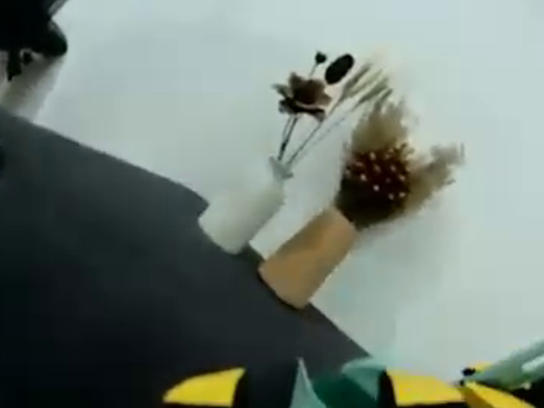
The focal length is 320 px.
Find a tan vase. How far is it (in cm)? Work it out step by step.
Pixel: (298, 268)
Opposite edges: (293, 238), (329, 274)
Apparent size = √((329 − 293)² + (274 − 238)²) = 51 px
True size ≈ 6.9 cm
Depth = focal length × true size ÷ apparent size = 320 × 6.9 ÷ 51 = 43.3 cm
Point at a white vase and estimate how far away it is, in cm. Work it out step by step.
Pixel: (244, 208)
Opposite edges: (232, 188), (267, 220)
Apparent size = √((267 − 232)² + (220 − 188)²) = 47 px
True size ≈ 6.4 cm
Depth = focal length × true size ÷ apparent size = 320 × 6.4 ÷ 47 = 43.6 cm
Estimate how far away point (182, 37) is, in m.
0.62
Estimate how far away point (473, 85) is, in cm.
59.0
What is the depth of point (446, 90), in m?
0.59
